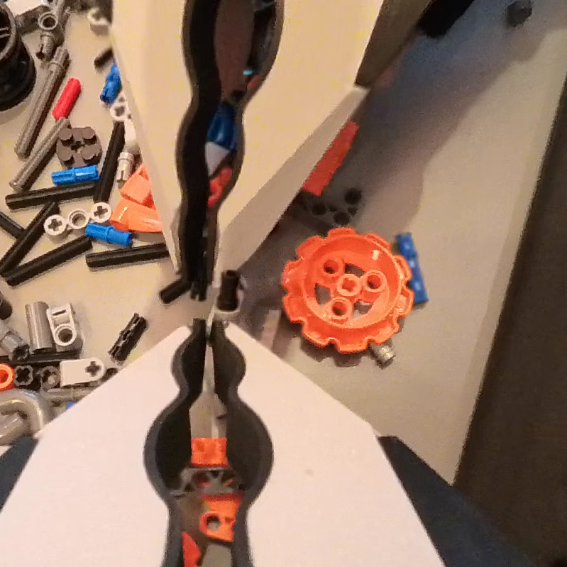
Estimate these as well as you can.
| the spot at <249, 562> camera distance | 6.8 centimetres |
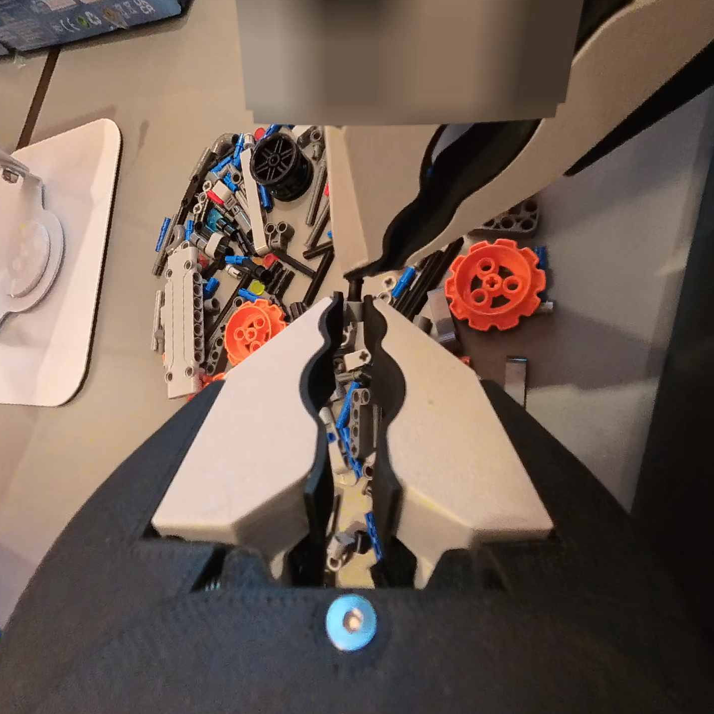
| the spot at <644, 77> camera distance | 7.4 centimetres |
